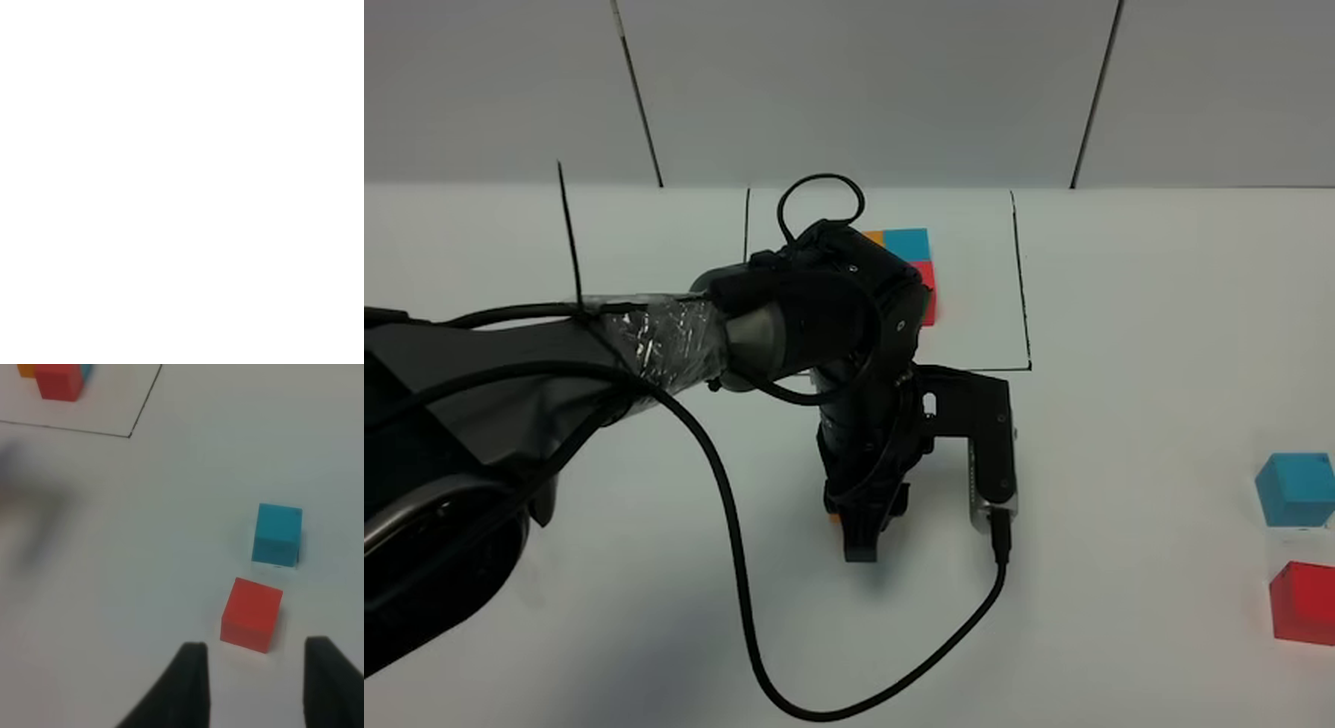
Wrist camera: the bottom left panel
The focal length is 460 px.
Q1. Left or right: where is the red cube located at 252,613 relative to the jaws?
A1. right

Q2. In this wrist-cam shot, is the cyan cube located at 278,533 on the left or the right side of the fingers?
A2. right

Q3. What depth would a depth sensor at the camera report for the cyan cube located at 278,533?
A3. 41.1 centimeters

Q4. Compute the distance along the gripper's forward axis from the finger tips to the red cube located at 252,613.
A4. 21.5 centimeters

